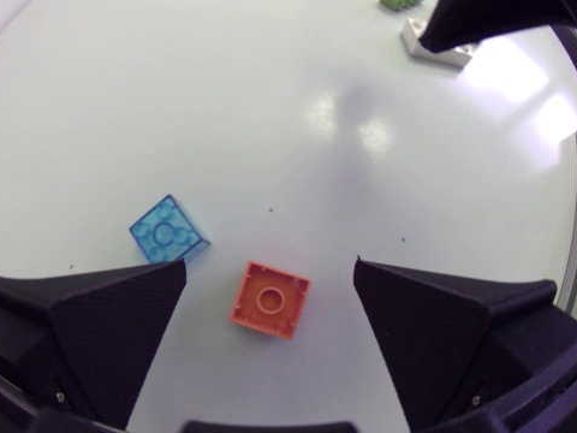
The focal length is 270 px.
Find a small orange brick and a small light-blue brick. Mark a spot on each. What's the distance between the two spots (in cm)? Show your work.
Small orange brick: pixel (271, 298), depth ≈ 12.4 cm
Small light-blue brick: pixel (166, 233), depth ≈ 13.3 cm
Offset across the image ≈ 6.1 cm
Depth offset = 13.3 − 12.4 = 0.9 cm
Total distance = √(offset across the image² + depth offset²) = √(6.1² + 0.9²) = 6.2 cm
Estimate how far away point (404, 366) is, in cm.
6.7
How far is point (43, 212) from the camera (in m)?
0.156
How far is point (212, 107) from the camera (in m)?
0.172
